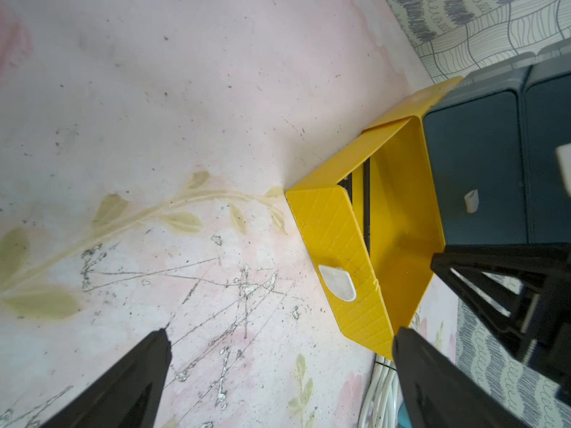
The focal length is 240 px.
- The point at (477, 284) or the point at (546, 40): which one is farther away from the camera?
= point at (546, 40)
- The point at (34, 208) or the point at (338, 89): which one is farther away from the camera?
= point at (338, 89)
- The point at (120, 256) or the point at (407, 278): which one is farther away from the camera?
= point at (407, 278)
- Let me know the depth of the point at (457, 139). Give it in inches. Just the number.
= 9.6
